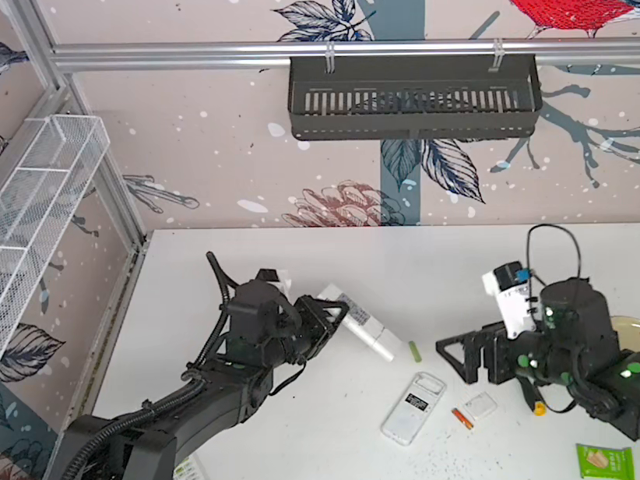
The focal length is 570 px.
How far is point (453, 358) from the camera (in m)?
0.738
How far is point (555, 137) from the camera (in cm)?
110.3
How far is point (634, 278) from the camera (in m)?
1.150
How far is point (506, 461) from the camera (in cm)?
90.3
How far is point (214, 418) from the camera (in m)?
0.605
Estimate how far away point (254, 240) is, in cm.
125.9
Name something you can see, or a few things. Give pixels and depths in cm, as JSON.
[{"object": "white battery cover", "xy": [481, 404], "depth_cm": 98.1}, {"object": "green snack packet", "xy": [594, 462], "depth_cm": 88.9}]
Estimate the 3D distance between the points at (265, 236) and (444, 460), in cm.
62.4
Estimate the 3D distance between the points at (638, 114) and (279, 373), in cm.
81.3
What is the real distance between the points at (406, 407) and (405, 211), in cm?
46.3
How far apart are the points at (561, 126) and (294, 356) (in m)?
0.684
